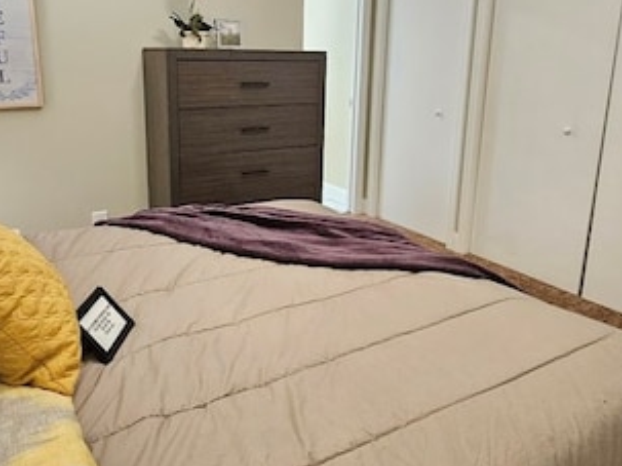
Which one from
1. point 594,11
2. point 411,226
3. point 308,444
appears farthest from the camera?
point 411,226

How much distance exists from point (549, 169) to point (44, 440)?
2.95 metres

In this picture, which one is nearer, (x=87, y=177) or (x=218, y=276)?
(x=218, y=276)

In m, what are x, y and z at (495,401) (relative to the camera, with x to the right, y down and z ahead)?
(0.34, 0.30, 1.05)

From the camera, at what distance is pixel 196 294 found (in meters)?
1.44

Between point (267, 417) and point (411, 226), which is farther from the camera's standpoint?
point (411, 226)

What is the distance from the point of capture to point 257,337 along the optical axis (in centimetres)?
124

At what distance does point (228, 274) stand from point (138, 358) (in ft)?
1.50

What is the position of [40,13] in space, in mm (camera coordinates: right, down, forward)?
(-1321, -1073, 2510)

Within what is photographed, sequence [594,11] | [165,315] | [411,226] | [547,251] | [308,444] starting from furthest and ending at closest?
[411,226] > [547,251] > [594,11] > [165,315] > [308,444]

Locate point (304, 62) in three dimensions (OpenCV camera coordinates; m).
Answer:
(-0.04, -0.97, 2.99)

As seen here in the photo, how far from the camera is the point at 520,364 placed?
117 centimetres

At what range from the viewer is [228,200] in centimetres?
297

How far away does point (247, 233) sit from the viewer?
184 centimetres

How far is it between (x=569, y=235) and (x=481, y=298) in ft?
6.27

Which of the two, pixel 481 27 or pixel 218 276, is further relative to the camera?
pixel 481 27

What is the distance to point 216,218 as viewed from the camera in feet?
6.54

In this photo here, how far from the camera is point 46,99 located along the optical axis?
104 inches

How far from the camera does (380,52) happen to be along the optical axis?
400cm

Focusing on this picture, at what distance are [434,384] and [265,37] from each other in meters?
2.68

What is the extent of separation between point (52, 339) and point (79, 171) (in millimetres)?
2043

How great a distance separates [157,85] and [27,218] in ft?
3.12

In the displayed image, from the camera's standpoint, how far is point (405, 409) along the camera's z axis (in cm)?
102
